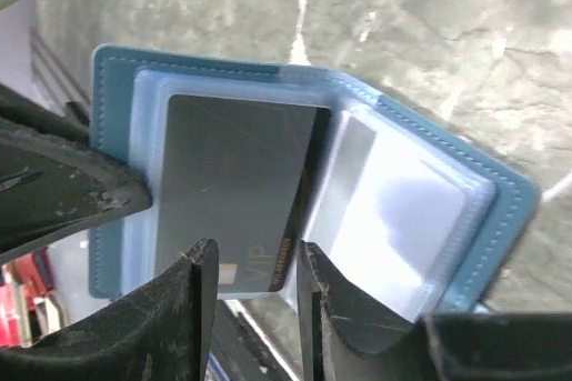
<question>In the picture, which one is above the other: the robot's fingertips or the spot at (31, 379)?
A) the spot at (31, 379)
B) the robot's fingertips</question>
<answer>B)</answer>
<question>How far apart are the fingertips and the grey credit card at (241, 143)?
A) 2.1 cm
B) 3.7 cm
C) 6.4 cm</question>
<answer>B)</answer>
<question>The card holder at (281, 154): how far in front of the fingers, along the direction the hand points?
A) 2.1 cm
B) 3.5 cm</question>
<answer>B)</answer>
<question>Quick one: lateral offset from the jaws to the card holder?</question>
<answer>right by 0.8 cm</answer>
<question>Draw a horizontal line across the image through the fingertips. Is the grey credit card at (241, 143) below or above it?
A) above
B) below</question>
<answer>A)</answer>
